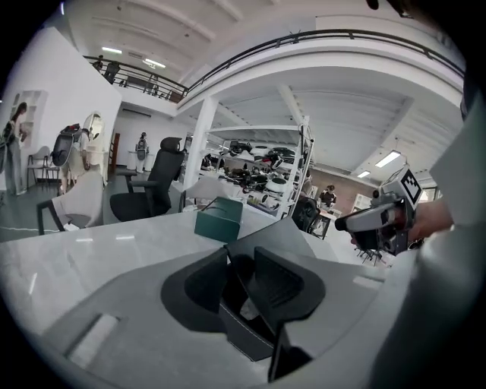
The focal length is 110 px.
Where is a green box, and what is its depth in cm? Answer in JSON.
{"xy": [218, 222], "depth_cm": 34.9}
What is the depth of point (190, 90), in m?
3.369
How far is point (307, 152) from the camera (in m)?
1.522
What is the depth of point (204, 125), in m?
2.196
